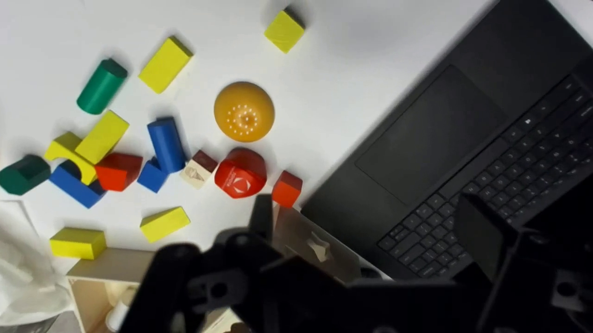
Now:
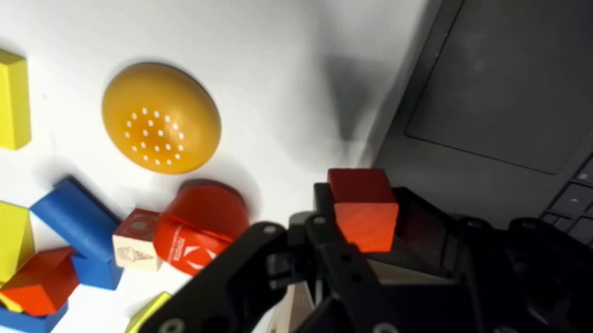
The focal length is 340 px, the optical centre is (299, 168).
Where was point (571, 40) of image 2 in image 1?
[427, 149]
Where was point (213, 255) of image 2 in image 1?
[248, 185]
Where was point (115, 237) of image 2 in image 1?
[191, 160]
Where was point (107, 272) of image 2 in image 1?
[161, 180]
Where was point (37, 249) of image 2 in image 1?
[113, 150]
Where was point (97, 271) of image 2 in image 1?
[156, 177]
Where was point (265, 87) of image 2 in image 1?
[300, 117]
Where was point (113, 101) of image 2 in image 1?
[229, 94]
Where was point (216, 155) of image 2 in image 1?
[263, 138]
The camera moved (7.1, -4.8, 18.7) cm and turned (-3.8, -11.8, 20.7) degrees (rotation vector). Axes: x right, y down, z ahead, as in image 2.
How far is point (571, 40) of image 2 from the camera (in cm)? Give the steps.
In image 1: (427, 149)
Lens distortion: small
Without the rotation = (427, 149) rotated by (3.8, 11.8, -20.7) degrees = (494, 61)
Disparity in x = 494 − 571 = -77 px
Pixels from centre = 494 − 299 = 195 px
Depth = (focal length × move right − pixels from centre × move ahead) / disparity = (340 × 7.1 − 195 × 18.7) / (-77) = (2414 − 3646.5) / (-77) = -1232.5 / (-77) = 16.0 cm
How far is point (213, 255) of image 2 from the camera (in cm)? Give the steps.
In image 1: (248, 185)
Lens distortion: small
Without the rotation = (248, 185) rotated by (3.8, 11.8, -20.7) degrees = (322, 167)
Disparity in x = 322 − 213 = 109 px
Pixels from centre = 322 − 299 = 23 px
Depth = (focal length × move right − pixels from centre × move ahead) / disparity = (340 × 7.1 − 23 × 18.7) / 109 = (2414 − 430.1) / 109 = 1983.9 / 109 = 18.2 cm
